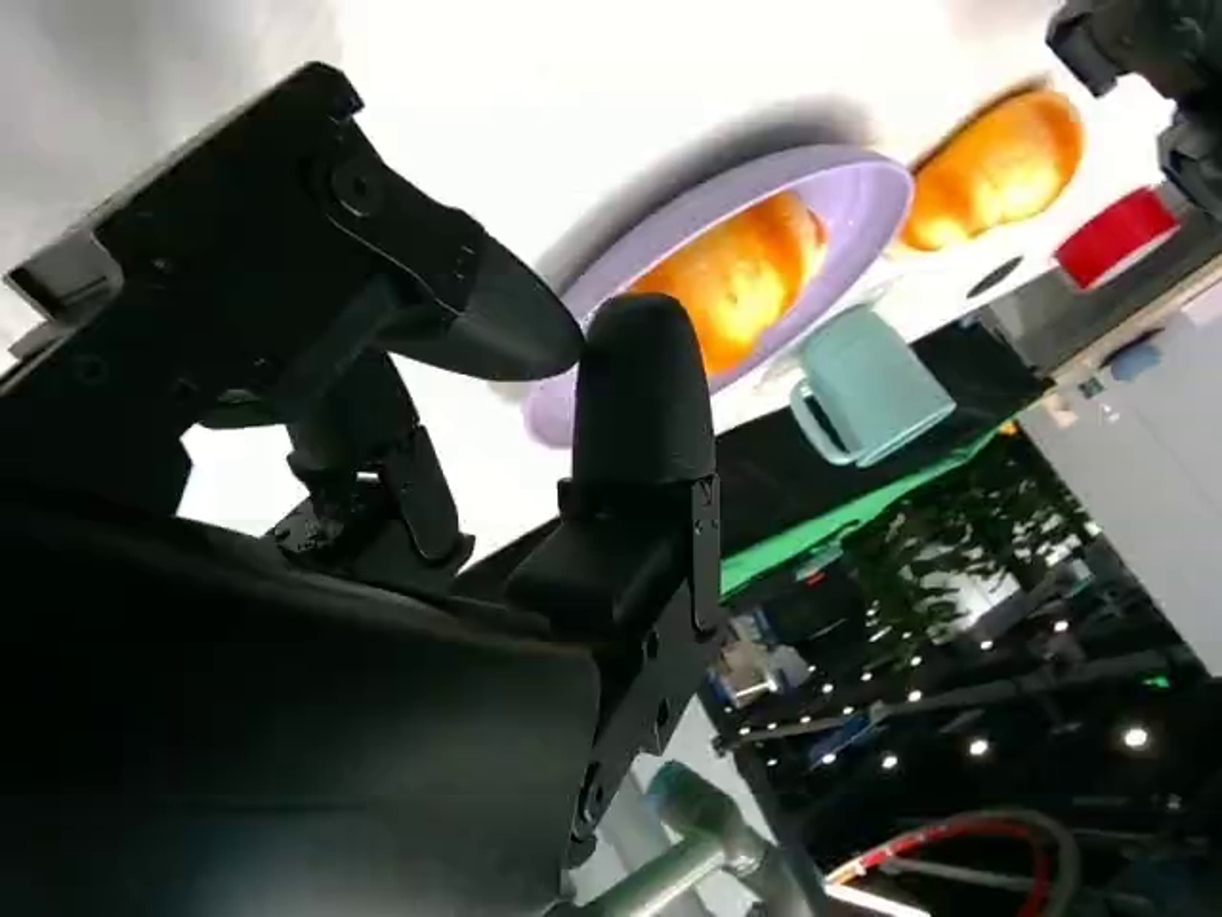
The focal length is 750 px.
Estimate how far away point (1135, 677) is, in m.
3.940
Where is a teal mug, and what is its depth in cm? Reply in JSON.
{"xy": [881, 400], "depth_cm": 50.3}
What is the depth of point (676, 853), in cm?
117.6
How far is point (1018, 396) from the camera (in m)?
1.154
